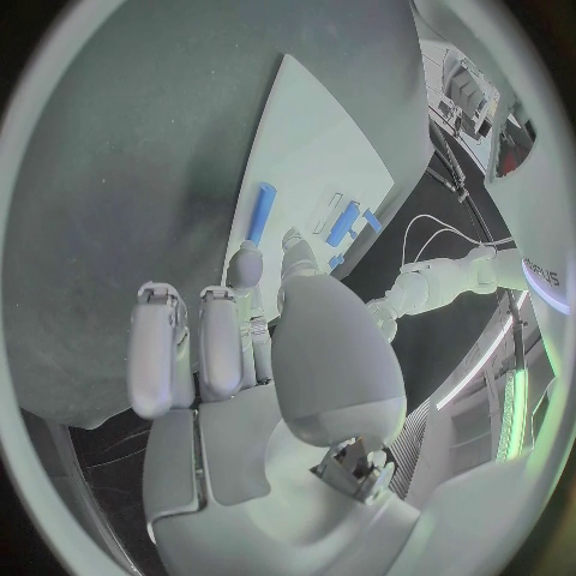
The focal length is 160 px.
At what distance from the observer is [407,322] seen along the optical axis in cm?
87.9

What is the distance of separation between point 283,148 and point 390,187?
36.1 centimetres

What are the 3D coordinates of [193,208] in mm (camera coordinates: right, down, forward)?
(-63, -45, 101)

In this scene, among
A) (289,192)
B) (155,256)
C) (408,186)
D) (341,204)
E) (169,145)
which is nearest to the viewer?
(169,145)

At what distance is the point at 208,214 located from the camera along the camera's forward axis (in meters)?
0.113

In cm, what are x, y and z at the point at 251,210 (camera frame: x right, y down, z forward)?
(-2.7, -5.4, 13.3)

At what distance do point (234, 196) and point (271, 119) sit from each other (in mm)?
55

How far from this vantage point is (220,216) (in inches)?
4.82

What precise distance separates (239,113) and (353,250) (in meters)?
0.520

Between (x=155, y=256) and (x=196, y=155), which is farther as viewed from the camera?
(x=155, y=256)

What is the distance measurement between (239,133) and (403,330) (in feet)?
3.991

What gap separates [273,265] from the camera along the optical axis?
0.758 ft

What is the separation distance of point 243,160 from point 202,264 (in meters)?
0.086

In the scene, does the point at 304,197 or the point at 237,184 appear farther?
the point at 304,197

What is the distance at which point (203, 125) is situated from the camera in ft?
0.218

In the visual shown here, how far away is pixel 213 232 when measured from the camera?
0.421 ft

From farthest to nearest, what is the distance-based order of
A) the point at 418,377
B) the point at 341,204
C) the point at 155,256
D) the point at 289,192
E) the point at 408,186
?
the point at 418,377, the point at 408,186, the point at 341,204, the point at 289,192, the point at 155,256

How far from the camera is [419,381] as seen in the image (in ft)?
2.679

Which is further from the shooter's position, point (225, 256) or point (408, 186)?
point (408, 186)

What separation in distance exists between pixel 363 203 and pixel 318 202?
0.489 feet

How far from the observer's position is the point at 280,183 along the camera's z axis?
0.132 metres

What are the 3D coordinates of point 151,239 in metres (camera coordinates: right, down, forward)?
(-0.092, -0.027, 0.091)

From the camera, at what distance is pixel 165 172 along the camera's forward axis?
0.070 meters
